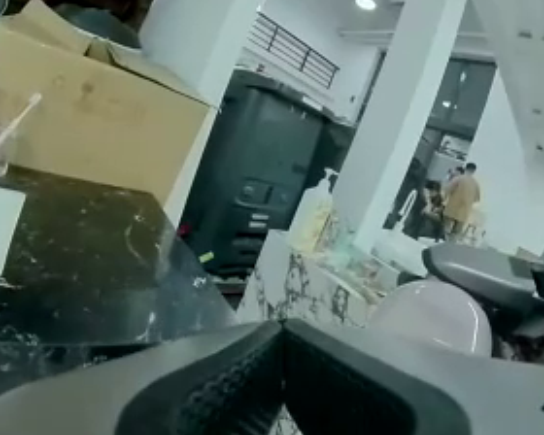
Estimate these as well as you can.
What distance separates the counter at (76, 255) from the camera (inches)? Number only.
14.9

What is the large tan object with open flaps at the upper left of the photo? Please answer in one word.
Box

Depth-wise, the spot at pixel (164, 292) or the spot at pixel (113, 72): which comes first?
spot at pixel (164, 292)

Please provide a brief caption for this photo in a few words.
Gripper view of a tilted indoor room

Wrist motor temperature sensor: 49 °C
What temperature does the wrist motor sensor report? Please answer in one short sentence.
The wrist motor sensor reports a temperature of 49 °C.

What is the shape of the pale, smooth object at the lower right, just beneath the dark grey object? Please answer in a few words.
Rounded, roughly oval

Say whether the spot at pixel (502, 309) is located less than 4 in from the camera that shot this.
no

Tell me the distance between the camera and the spot at pixel (389, 129). (in inches) Number only.
51.0

